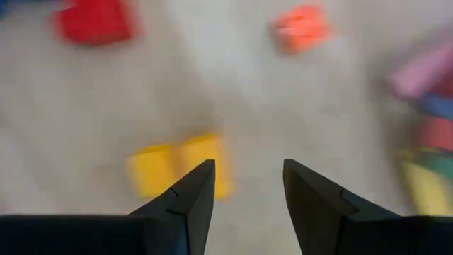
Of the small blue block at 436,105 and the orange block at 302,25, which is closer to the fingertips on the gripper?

orange block

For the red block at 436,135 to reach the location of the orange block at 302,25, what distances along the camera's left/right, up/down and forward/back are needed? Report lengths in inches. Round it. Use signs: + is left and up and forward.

4, 3, 0

